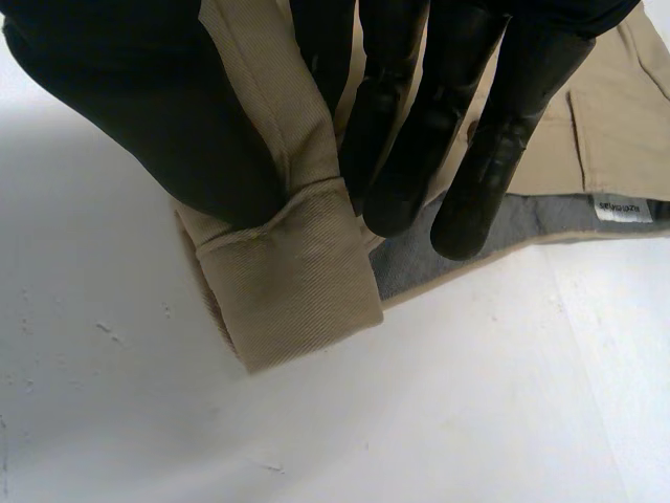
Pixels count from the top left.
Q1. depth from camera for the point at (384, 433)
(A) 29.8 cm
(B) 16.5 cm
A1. B

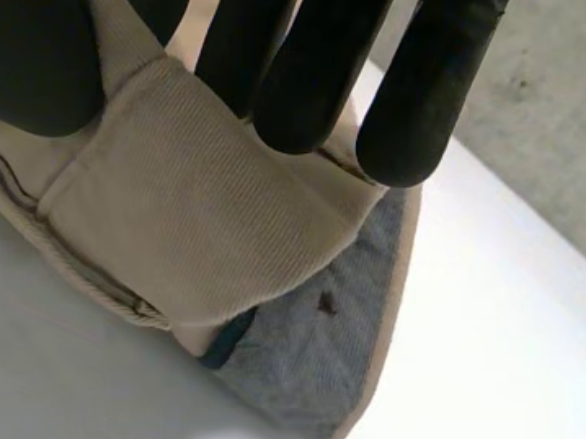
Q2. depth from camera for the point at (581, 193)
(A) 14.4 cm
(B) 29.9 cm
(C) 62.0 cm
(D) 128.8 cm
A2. C

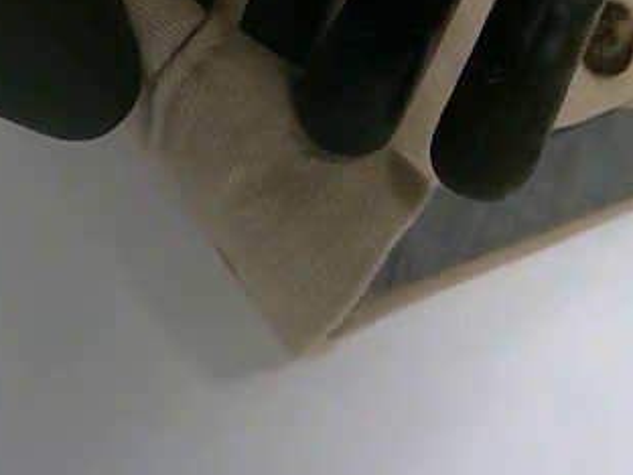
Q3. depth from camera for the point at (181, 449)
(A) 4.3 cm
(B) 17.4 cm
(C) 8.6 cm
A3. B

